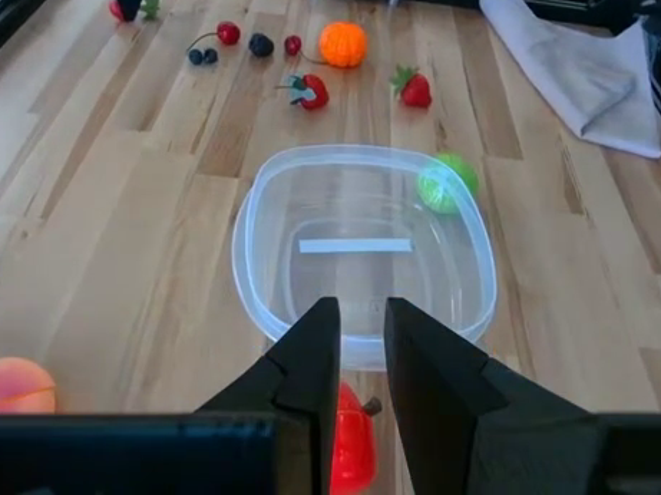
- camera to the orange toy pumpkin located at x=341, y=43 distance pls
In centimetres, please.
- The depth is 49.1 centimetres.
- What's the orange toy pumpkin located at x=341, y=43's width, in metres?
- Just about 0.049 metres.
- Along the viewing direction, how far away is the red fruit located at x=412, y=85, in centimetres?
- The red fruit located at x=412, y=85 sits about 46.8 centimetres away.
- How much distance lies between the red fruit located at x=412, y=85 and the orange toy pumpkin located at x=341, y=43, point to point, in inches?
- Roughly 3.6 inches.
